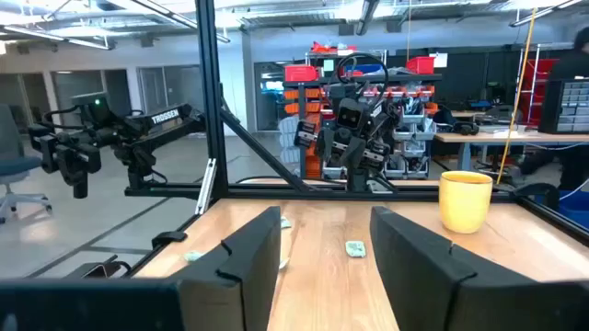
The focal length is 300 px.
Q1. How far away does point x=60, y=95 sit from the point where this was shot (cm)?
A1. 509.9 cm

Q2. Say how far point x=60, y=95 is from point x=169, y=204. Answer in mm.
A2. 3596 mm

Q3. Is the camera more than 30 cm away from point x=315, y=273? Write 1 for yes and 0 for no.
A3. 1

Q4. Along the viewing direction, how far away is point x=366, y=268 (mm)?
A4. 455 mm

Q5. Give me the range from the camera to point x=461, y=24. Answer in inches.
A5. 178.8 in

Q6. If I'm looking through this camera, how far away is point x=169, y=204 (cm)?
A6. 334.9 cm

